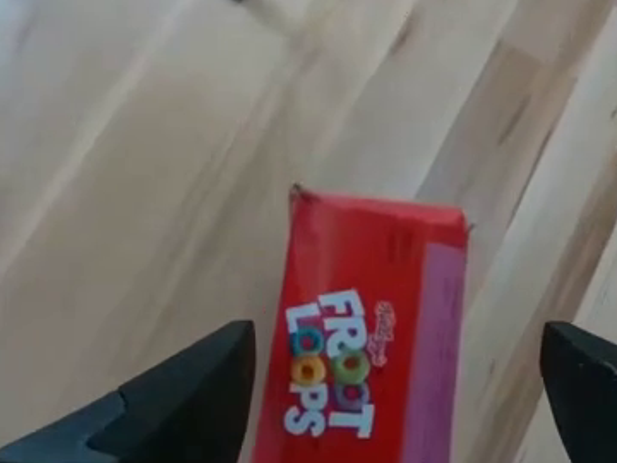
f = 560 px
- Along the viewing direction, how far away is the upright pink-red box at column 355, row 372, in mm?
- Around 111 mm.
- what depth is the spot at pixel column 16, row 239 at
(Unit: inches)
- Around 10 in.
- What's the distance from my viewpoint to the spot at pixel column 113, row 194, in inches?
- Around 10 in.
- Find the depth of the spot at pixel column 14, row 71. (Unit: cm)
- Around 26 cm.
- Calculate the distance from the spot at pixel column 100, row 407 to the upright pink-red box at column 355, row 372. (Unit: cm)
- Around 5 cm.
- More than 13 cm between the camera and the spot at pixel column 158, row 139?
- Yes.
